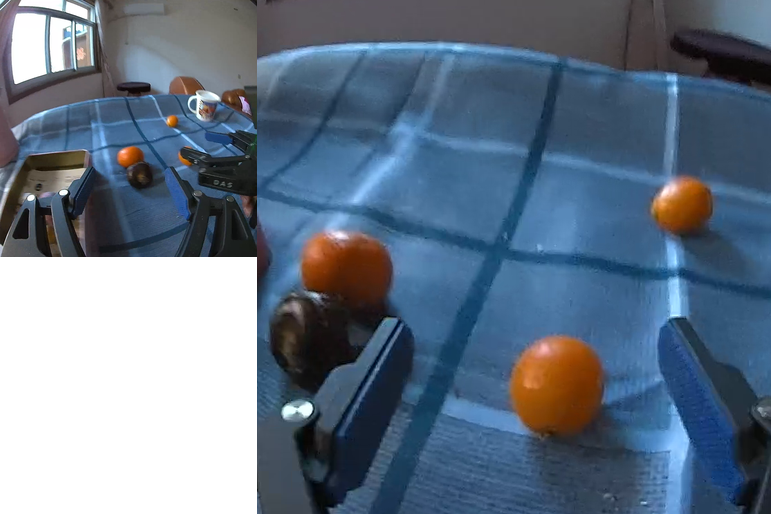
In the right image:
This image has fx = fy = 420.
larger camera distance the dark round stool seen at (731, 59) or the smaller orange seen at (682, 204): The dark round stool
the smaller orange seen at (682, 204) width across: 3.7 cm
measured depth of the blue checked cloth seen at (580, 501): 12.7 cm
